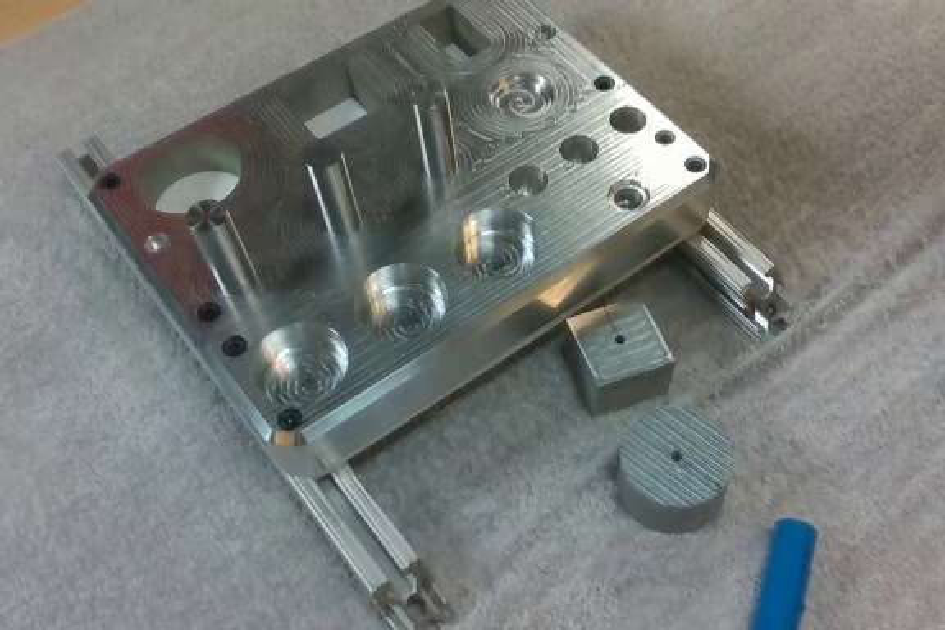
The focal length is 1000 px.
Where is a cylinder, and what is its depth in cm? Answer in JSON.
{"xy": [785, 581], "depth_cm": 41.5}
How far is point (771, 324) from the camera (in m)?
0.491
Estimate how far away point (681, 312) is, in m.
0.500
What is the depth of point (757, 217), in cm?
52.9
